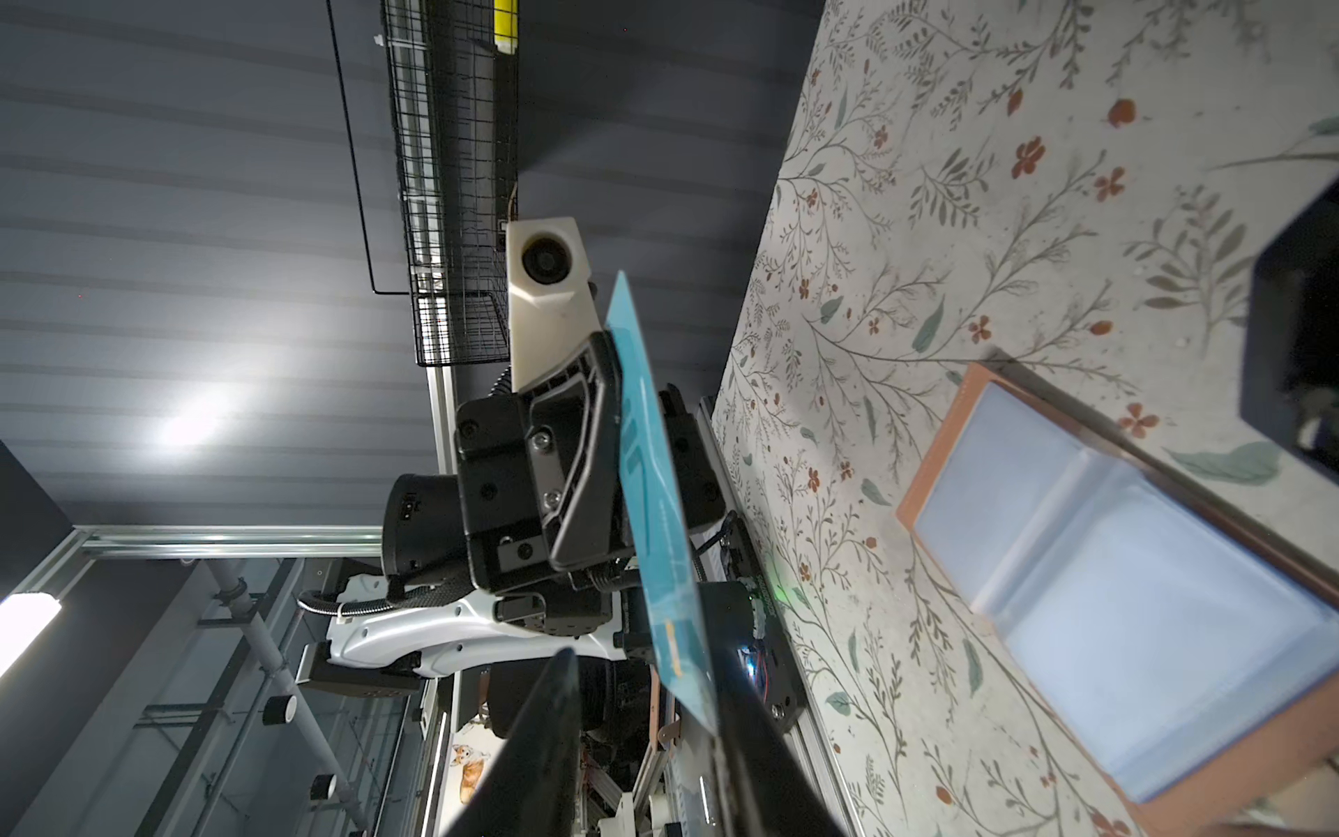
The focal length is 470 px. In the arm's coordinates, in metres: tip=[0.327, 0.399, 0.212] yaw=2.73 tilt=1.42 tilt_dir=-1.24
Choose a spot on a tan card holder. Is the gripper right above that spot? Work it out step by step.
Tan card holder: at (1116, 579)
Where the gripper would land: (1332, 660)
Error right in the image ≈ -0.042 m
Error up in the image ≈ 0.022 m
Image right, in the arm's axes = (cos(yaw), sin(yaw)) = (cos(2.73), sin(2.73)) = (-0.916, 0.400)
Image up, in the arm's axes = (-sin(yaw), cos(yaw)) = (-0.400, -0.916)
Move = error right × image right + error up × image up = -0.042 × (-0.916, 0.400) + 0.022 × (-0.400, -0.916) = (0.030, -0.037) m
New position = tip + move = (0.327, 0.399) + (0.030, -0.037) = (0.357, 0.362) m
Distance to move = √(0.030² + (-0.037)²) = 0.048 m
Lined up (within 0.02 m)? 0.048 ≥ 0.02, so no
